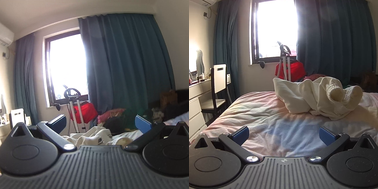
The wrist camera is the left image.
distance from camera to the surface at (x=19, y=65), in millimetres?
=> roughly 1785 mm
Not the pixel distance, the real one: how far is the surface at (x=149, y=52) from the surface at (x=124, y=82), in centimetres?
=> roughly 74 cm
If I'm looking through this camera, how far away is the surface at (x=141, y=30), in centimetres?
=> roughly 168 cm
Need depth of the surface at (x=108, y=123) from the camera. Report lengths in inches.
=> roughly 48 in
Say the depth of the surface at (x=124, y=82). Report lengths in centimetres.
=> roughly 170 cm
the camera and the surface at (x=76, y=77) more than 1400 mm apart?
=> yes
